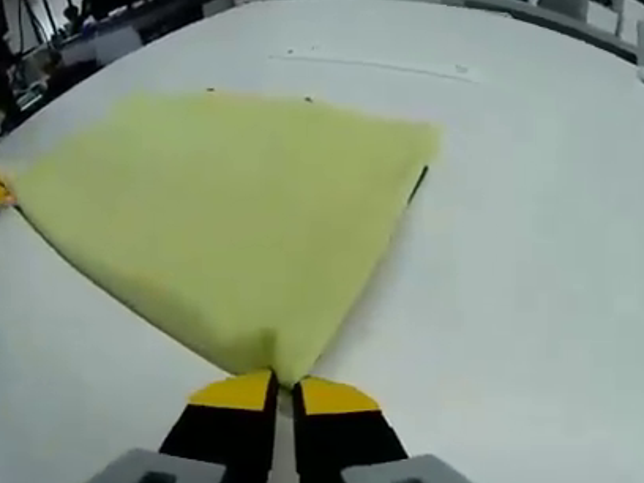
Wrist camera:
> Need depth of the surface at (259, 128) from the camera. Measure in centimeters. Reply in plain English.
The range from the camera to the surface at (259, 128) is 25.5 centimeters.
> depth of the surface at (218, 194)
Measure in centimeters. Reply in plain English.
From the viewpoint of this photo, the surface at (218, 194) is 19.8 centimeters away.
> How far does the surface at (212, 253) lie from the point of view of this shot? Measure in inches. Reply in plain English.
The surface at (212, 253) has a depth from the camera of 6.6 inches.
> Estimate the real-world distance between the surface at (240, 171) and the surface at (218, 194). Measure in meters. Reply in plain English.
As the crow flies, the surface at (240, 171) to the surface at (218, 194) is 0.026 meters.
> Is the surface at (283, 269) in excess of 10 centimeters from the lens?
Yes
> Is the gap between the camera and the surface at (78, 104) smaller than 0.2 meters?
No
